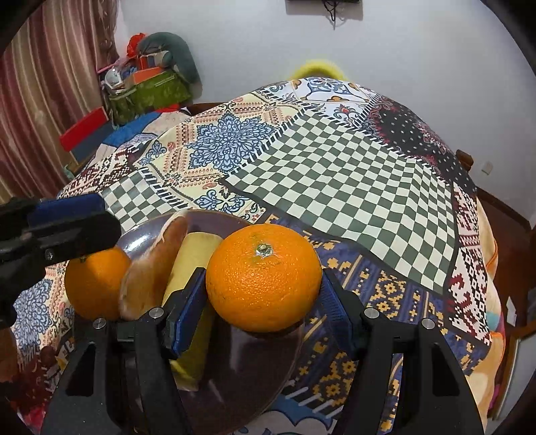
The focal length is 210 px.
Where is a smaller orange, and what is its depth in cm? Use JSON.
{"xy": [265, 271], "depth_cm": 9.0}
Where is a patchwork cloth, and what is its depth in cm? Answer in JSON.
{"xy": [322, 172], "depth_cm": 22.4}
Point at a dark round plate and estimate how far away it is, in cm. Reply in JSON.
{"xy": [248, 369], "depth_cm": 10.0}
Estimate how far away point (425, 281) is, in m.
0.132
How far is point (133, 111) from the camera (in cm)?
110.5
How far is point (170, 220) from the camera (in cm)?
17.0
